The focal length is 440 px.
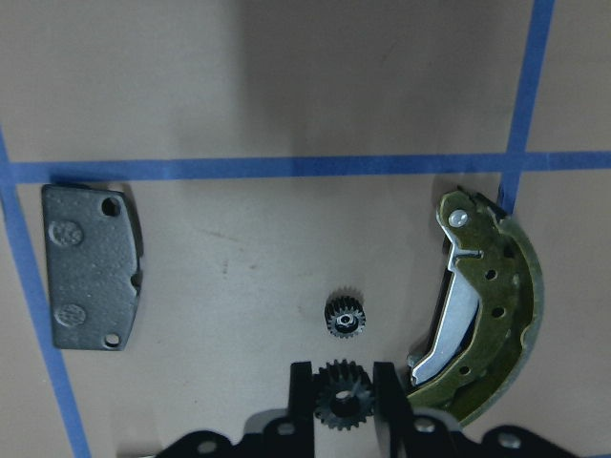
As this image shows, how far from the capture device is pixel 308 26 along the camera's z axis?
0.186 metres

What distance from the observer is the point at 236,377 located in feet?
0.860

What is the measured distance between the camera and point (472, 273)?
0.750 ft

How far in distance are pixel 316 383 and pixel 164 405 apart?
16.0cm

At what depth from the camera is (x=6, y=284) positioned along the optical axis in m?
0.220

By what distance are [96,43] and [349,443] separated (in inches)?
6.94

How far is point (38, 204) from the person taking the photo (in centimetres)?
20.4

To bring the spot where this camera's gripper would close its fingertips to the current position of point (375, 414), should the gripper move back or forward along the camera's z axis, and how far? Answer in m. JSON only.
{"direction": "back", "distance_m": 0.030}

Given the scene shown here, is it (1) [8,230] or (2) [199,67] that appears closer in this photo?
(2) [199,67]

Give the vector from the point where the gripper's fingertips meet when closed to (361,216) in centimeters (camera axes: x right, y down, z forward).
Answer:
(1.5, -6.5, 6.6)

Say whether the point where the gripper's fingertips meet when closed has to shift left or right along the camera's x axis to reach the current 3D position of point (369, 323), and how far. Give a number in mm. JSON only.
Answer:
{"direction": "right", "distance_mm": 23}

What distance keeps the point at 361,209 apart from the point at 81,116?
13.5 cm

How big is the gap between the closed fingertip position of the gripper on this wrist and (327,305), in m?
0.087

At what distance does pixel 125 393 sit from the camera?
0.257 metres

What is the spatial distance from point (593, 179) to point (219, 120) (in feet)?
0.641

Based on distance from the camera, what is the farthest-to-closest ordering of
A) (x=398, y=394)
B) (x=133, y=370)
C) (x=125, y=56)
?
(x=133, y=370) → (x=125, y=56) → (x=398, y=394)

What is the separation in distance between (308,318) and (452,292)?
0.079 metres

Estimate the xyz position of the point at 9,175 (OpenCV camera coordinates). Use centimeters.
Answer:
(-13.4, -2.5, 19.7)

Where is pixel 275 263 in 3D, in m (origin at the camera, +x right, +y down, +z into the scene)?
(-0.017, 0.017, 0.233)

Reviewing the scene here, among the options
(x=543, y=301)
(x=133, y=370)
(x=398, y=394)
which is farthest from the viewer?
(x=133, y=370)

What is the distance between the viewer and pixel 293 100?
19.8 cm

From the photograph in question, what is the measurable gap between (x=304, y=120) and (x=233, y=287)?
0.312ft

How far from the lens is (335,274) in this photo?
9.43 inches

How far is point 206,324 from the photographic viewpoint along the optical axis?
244 mm

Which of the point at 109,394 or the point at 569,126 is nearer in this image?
the point at 569,126

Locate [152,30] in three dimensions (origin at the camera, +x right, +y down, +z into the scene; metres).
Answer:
(-0.063, -0.082, 0.180)

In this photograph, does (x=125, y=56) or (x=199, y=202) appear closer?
(x=125, y=56)
